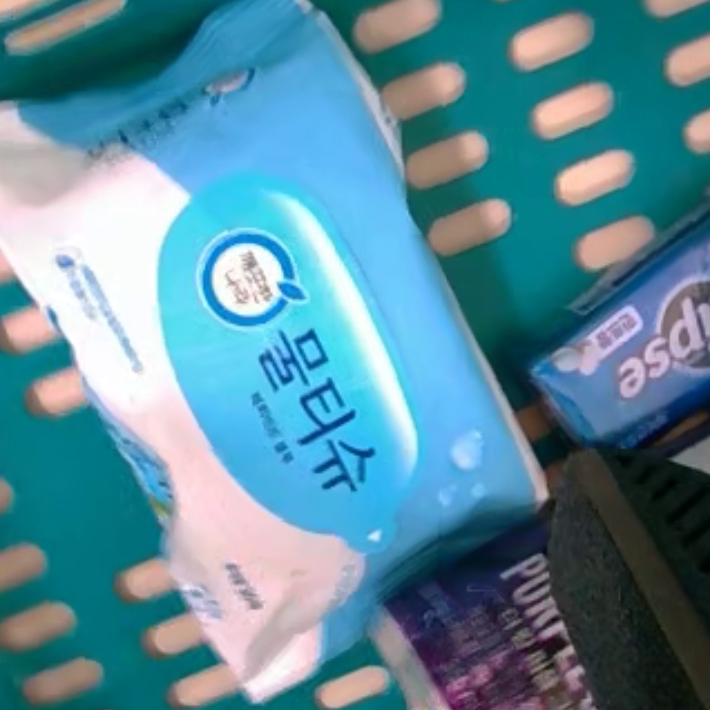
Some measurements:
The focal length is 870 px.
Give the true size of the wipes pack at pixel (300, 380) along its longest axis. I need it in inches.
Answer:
Best guess, 4.9 in.
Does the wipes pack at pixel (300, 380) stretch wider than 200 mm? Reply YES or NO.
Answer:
NO
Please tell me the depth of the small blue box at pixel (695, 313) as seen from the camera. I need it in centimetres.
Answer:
Its depth is about 20.8 cm.
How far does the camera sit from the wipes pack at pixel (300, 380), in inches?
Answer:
It's 7.1 in away.
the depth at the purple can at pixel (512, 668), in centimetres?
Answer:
18.2 cm.
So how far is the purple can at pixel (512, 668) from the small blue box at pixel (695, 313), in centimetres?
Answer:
It's about 9.5 cm.
